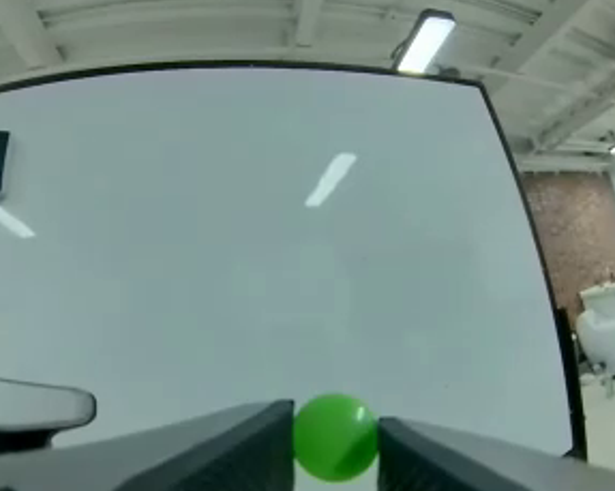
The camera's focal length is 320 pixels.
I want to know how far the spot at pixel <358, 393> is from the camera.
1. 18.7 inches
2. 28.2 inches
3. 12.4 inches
1
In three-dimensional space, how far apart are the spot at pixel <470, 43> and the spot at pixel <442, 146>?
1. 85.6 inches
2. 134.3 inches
1
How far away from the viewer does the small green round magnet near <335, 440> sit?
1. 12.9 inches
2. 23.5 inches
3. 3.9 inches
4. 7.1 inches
3
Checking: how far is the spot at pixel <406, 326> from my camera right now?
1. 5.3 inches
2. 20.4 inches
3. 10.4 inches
2
